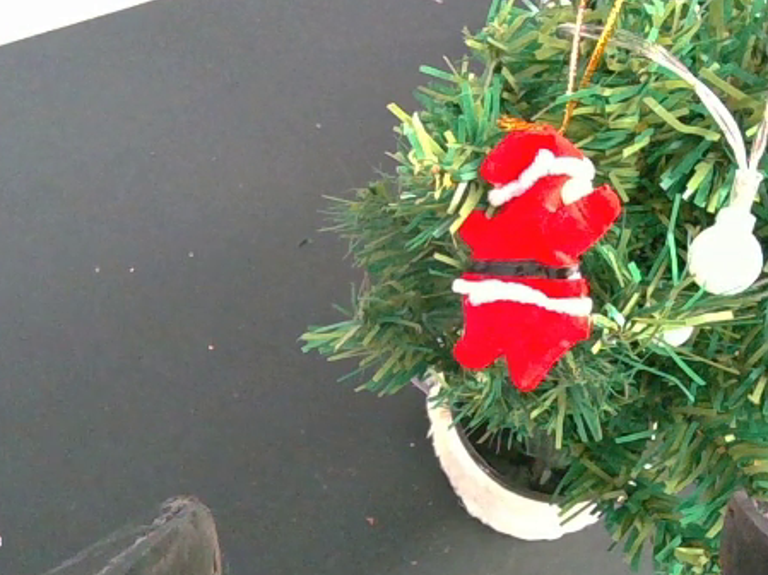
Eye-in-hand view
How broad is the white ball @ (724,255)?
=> 1.5 cm
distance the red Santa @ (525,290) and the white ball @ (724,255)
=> 4.2 cm
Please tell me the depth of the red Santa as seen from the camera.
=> 14.5 cm
